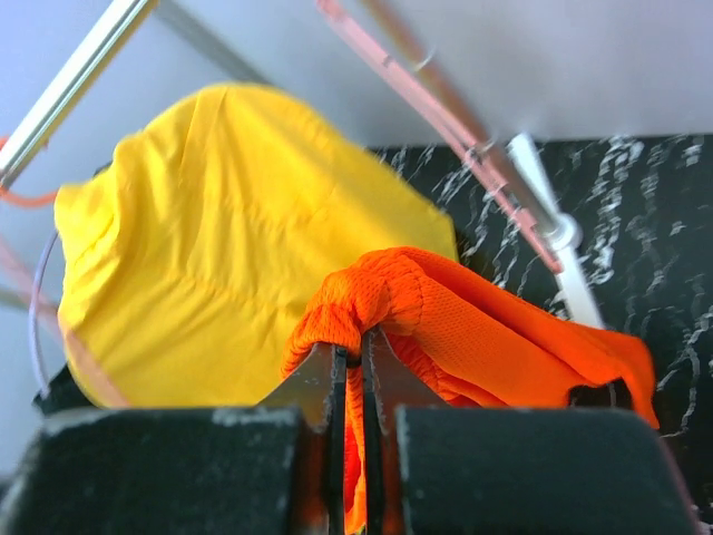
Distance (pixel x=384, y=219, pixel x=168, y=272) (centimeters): 26.6
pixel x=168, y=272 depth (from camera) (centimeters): 45.9
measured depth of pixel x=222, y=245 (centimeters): 48.8
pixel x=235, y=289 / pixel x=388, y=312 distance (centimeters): 40.1
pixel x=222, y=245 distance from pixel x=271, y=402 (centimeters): 43.5
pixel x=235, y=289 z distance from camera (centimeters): 50.8
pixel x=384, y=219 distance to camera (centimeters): 56.6
